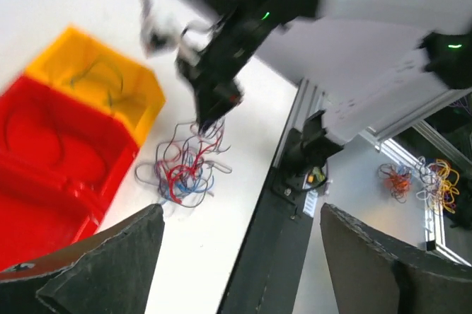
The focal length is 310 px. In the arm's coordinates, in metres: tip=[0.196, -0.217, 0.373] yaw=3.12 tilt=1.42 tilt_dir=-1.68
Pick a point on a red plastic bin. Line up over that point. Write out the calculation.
Red plastic bin: pixel (49, 134)
Going straight down, the gripper lands at: (118, 299)
Error right in the image ~ -0.148 m
Error up in the image ~ 0.222 m
Image right, in the arm's axes = (cos(yaw), sin(yaw)) = (cos(3.12), sin(3.12)) = (-1.000, 0.022)
Image up, in the arm's axes = (-sin(yaw), cos(yaw)) = (-0.022, -1.000)
Move = error right * image right + error up * image up = -0.148 * (-1.000, 0.022) + 0.222 * (-0.022, -1.000) = (0.143, -0.225) m
Target = tip + move = (0.196, -0.217) + (0.143, -0.225) = (0.339, -0.442) m
Length of the move = sqrt(0.143**2 + (-0.225)**2) = 0.267 m
Lined up before moving (within 0.02 m)? 0.267 >= 0.02, so no
